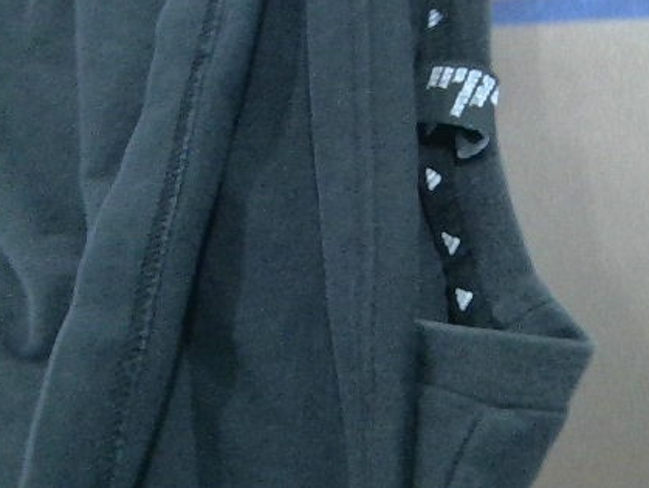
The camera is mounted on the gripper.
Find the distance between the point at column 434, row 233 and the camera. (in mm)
202
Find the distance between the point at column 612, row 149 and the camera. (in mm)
209
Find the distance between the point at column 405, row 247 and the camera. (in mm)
183
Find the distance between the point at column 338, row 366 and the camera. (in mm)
175
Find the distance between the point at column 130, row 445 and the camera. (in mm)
181
